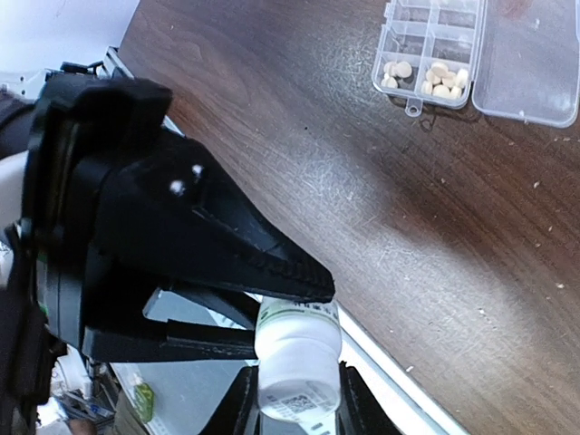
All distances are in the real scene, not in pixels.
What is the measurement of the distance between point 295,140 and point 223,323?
200 mm

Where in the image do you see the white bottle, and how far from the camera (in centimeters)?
(296, 350), 8.3 centimeters

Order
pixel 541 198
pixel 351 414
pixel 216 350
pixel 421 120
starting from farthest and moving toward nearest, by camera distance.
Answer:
1. pixel 421 120
2. pixel 541 198
3. pixel 216 350
4. pixel 351 414

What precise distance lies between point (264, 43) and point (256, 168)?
122 millimetres

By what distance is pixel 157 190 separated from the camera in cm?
7.0

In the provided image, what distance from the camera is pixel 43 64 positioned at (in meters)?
0.434

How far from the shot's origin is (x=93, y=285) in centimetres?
7.9

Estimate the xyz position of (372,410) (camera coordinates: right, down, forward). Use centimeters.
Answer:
(2.0, 4.9, 6.4)

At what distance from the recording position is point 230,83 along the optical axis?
0.288 m

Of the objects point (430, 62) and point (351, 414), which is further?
point (430, 62)

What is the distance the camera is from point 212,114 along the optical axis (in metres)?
0.305

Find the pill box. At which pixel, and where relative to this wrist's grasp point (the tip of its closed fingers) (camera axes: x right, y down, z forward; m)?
(451, 38), offset (0.097, -0.166, 0.062)

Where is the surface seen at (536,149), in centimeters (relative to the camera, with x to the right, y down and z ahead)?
(14.7, -4.0, 14.3)

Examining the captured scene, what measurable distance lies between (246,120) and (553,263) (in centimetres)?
27.0

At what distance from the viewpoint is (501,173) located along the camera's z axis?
158 millimetres

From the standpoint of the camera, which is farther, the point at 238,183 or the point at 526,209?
the point at 238,183

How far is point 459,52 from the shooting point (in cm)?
15.3

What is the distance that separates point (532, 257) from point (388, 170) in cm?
11.3

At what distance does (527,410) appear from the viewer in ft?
0.461
